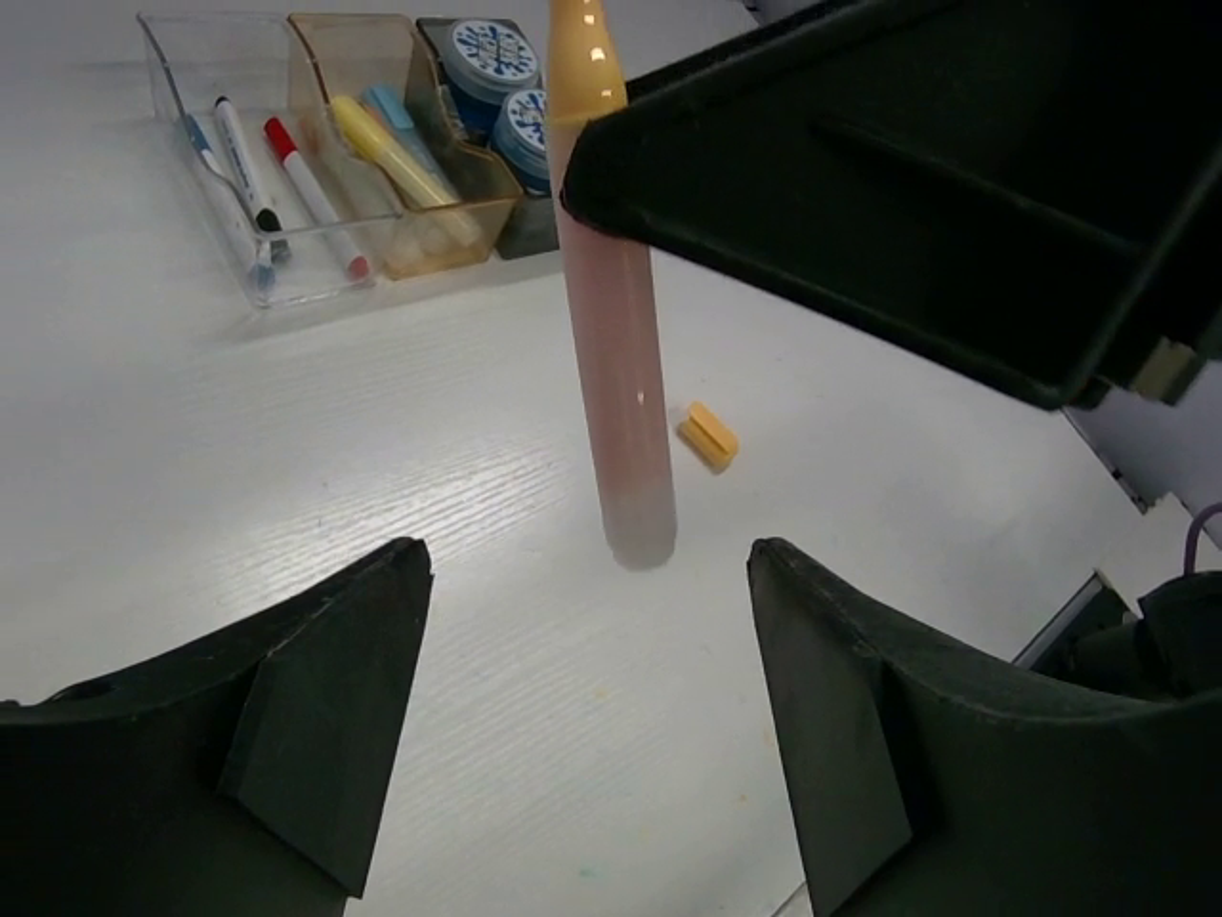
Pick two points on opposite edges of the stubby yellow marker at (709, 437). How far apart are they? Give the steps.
Real span ≈ 4.2 cm
Edge pixels: (687, 415), (732, 460)
Apparent span = √((732 − 687)² + (460 − 415)²) = 64 px
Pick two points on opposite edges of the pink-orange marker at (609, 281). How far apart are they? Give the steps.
Real span ≈ 1.2 cm
Edge pixels: (568, 288), (651, 276)
Apparent span = √((651 − 568)² + (288 − 276)²) = 84 px
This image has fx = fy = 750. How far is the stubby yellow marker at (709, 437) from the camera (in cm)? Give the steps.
Depth = focal length × real span ÷ apparent span = 750 × 4.2 ÷ 64 = 49.2 cm
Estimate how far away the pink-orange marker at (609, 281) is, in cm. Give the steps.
Depth = focal length × real span ÷ apparent span = 750 × 1.2 ÷ 84 = 10.7 cm
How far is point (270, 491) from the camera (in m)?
0.37
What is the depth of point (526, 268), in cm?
51.6
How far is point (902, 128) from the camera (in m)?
0.10
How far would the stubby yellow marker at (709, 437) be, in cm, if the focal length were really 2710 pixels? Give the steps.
Depth = focal length × real span ÷ apparent span = 2710 × 4.2 ÷ 64 = 177.8 cm
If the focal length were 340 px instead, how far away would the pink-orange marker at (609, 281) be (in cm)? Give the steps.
Depth = focal length × real span ÷ apparent span = 340 × 1.2 ÷ 84 = 4.9 cm
